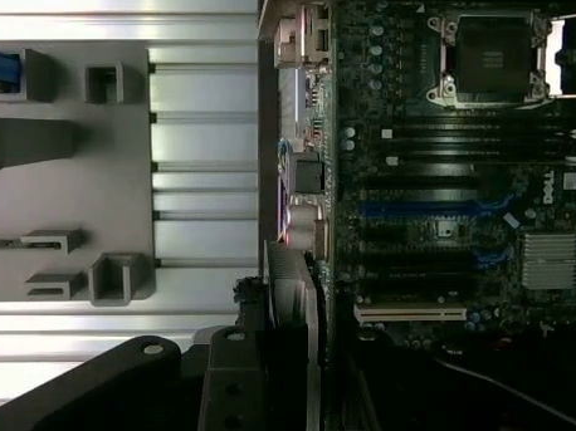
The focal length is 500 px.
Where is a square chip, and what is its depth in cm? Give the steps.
Pixel: (493, 45)
Endpoints: (456, 54), (533, 57)
Size in pixels = sqrt((533 - 456)^2 + (57 - 54)^2) = 77 px
Physical size: about 6.0 cm
Distance from the camera = focal length * physical size / size in pixels = 500 * 6.0 / 77 = 39.0 cm
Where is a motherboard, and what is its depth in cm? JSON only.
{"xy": [484, 117], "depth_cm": 38.3}
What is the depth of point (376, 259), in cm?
39.1
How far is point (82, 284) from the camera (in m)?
0.399
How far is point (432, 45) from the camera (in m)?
0.379
